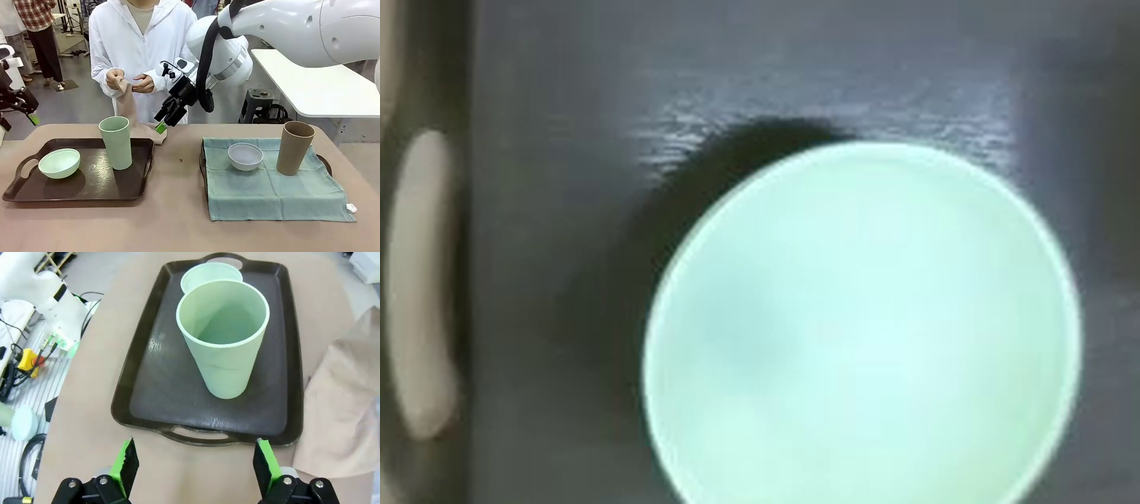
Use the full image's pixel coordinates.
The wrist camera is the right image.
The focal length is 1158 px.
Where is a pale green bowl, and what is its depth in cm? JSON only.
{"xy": [864, 355], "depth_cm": 32.2}
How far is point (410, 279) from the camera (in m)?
0.313
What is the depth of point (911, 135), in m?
0.346
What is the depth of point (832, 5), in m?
0.330
